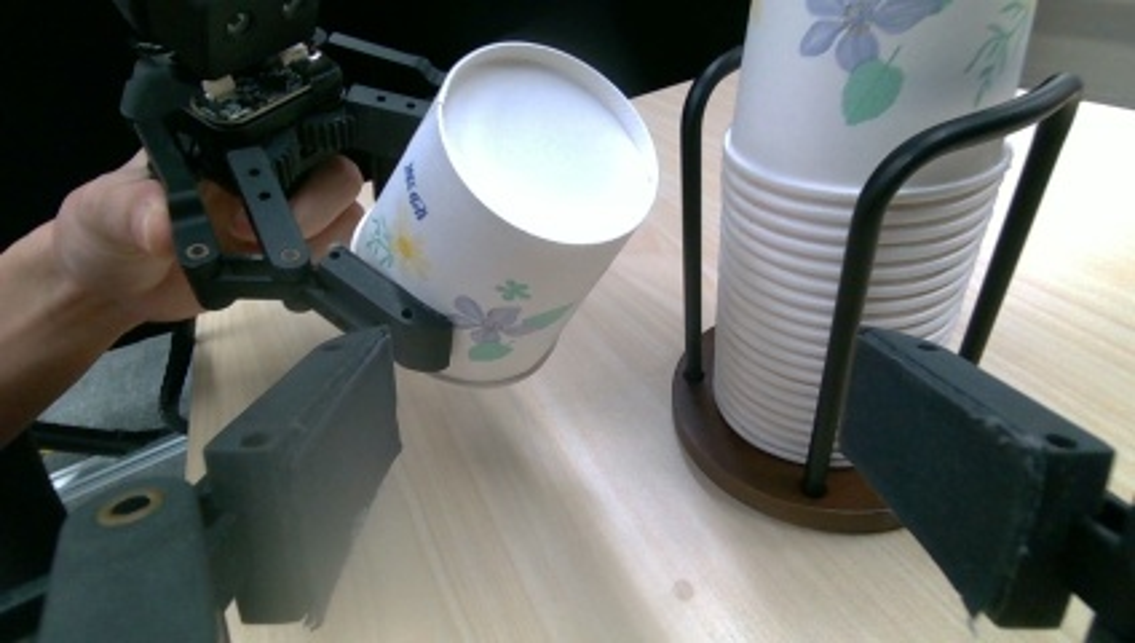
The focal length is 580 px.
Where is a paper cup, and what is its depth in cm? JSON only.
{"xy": [507, 215], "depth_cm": 12.3}
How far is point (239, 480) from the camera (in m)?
0.061
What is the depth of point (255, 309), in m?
0.341
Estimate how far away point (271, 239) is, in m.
0.154
